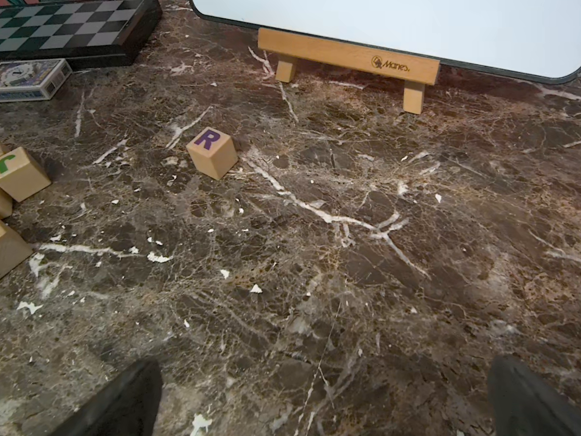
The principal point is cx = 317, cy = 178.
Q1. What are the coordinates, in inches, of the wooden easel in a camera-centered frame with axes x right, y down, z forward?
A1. (-1.0, -5.5, 13.8)

